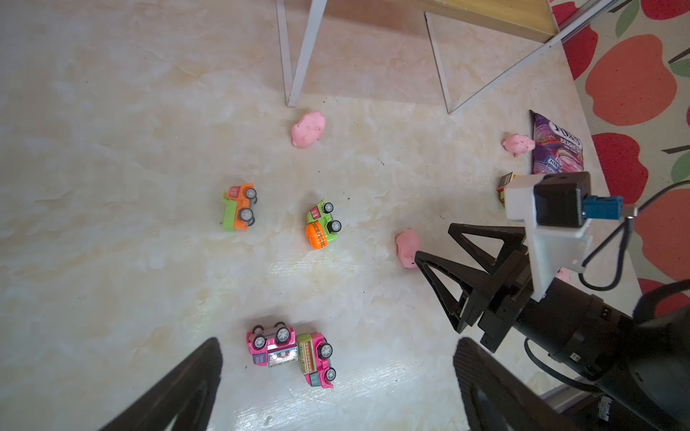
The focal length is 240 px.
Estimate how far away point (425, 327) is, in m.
0.325
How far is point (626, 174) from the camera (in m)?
0.573
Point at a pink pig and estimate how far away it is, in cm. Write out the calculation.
Position in the image: (307, 130)
Edges: (292, 140), (324, 118)
Apparent size = sqrt((324 - 292)**2 + (140 - 118)**2) = 39 px
Physical size ~ 4.9 cm
Distance = focal length * physical size / apparent size = 240 * 4.9 / 39 = 30.2 cm
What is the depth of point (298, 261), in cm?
28.7
